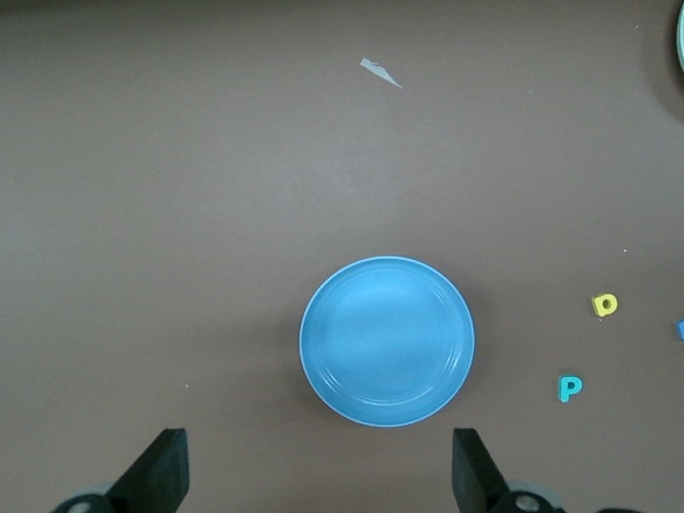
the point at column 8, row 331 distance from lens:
53.1 cm
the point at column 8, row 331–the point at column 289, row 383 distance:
33.7 cm
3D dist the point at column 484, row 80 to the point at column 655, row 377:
40.8 cm
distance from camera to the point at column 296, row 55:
51.0 cm
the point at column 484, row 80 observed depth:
51.0 cm
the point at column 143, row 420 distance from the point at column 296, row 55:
46.4 cm
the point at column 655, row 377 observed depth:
52.7 cm
